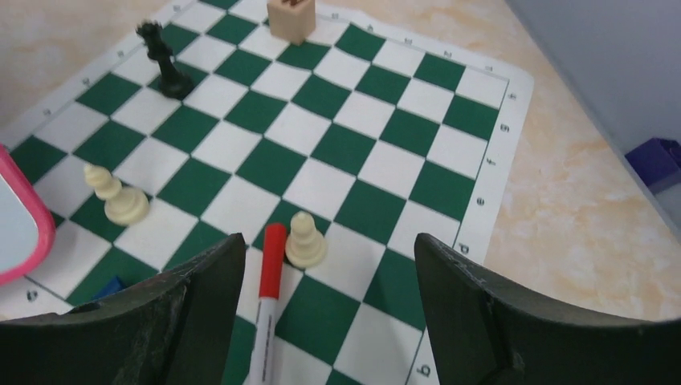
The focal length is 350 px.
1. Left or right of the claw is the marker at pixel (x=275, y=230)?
left
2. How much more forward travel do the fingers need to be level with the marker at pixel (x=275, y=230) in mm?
34 mm
